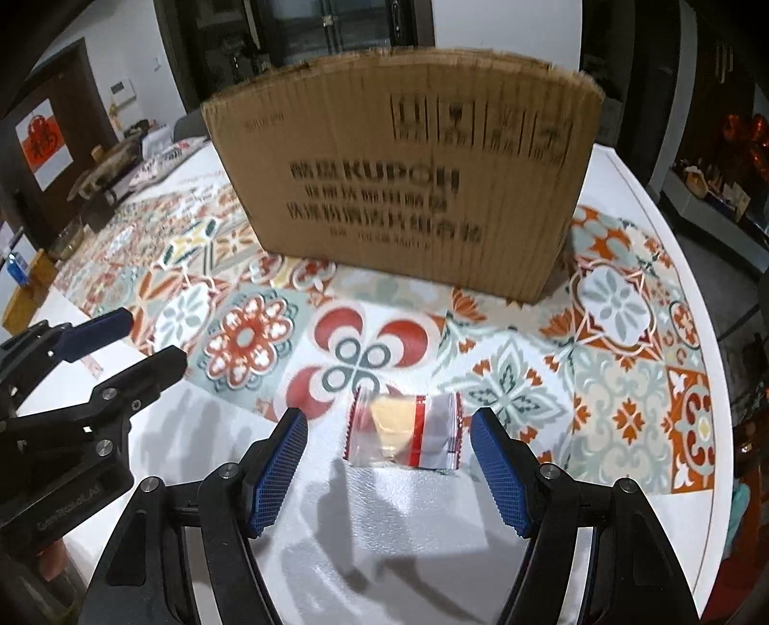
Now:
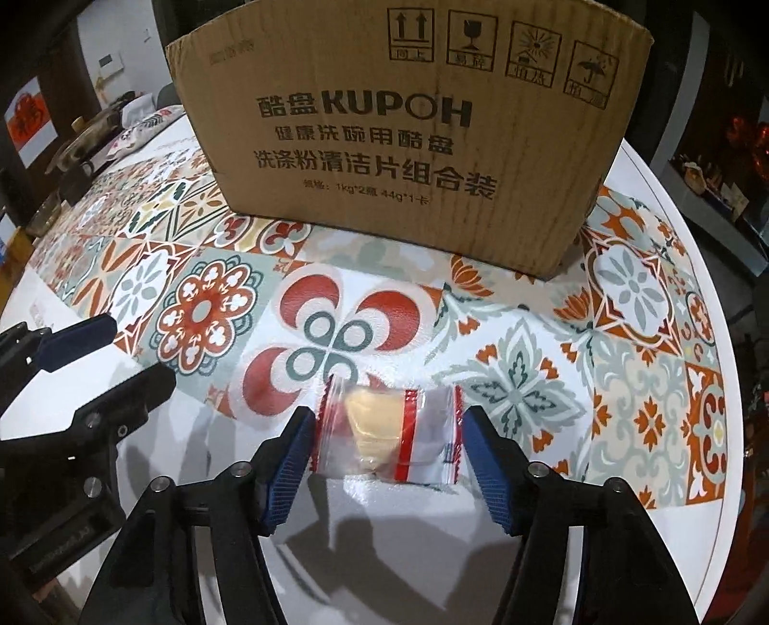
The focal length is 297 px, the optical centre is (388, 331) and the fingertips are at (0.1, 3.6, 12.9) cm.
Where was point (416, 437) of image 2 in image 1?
[425, 431]
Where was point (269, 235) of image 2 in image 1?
[300, 273]
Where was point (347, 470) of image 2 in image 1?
[372, 458]
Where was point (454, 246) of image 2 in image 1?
[454, 281]
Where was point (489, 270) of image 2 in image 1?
[483, 299]
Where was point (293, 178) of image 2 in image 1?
[320, 227]
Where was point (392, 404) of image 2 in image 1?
[405, 407]
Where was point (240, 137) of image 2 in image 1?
[273, 191]
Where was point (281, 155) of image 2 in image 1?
[310, 208]
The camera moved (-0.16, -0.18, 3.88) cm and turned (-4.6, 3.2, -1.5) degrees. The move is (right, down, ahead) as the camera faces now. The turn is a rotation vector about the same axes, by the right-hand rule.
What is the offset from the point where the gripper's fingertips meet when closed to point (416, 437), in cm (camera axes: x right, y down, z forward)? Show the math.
In image 1: (425, 431)
Lens distortion: small
With the camera's turn undone = (425, 431) rotated by (4.6, -3.2, 1.5) degrees = (405, 405)
Parallax in y = 405 - 437 = -32 px
Pixels from centre = 405 - 331 = 74 px
Depth = (focal length * move down - pixels from centre * move ahead) / parallax = (297 * (-0.18) - 74 * 3.88) / (-32) = (-53.46 - 287.12) / (-32) = -340.58 / (-32) = 10.6 cm
Right of the camera ≈ 1.1 cm
Down from the camera ≈ 4.0 cm
From the fingertips = (right, down, depth) - fingertips = (1.1, 4.0, 10.6) - (0.1, 3.6, 12.9) = (1.0, 0.4, -2.3) cm
Between the fingers? yes
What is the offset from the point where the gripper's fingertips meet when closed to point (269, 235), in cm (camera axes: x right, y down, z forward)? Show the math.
In image 1: (300, 273)
Lens distortion: too large to triangulate
Estimated depth ≈ 18.6 cm
Right of the camera ≈ -8.3 cm
Down from the camera ≈ -6.6 cm
From the fingertips = (right, down, depth) - fingertips = (-8.3, -6.6, 18.6) - (0.1, 3.6, 12.9) = (-8.4, -10.2, 5.7) cm
Between the fingers? no
